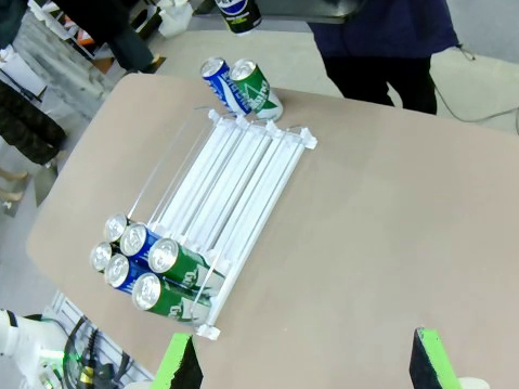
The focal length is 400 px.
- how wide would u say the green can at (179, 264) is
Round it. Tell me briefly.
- roughly 5 centimeters
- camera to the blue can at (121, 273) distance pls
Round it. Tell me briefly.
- It's roughly 53 centimeters from the lens.
